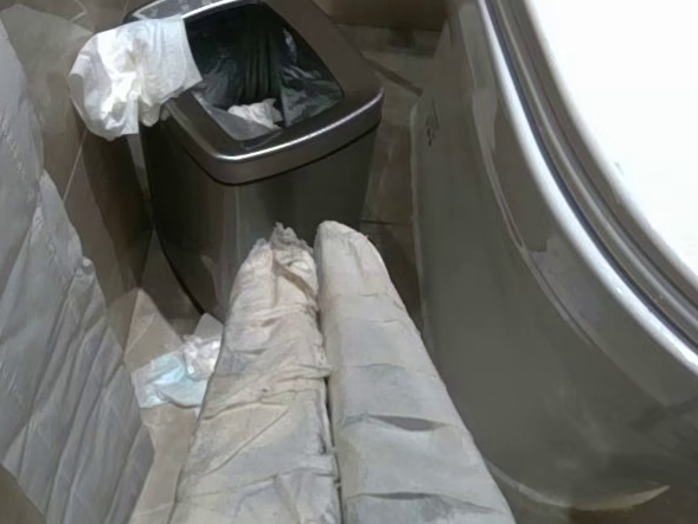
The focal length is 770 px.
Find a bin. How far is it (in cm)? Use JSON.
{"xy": [242, 176], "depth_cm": 61.9}
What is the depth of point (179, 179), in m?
0.682
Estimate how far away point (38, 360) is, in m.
0.279
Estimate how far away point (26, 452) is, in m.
0.277
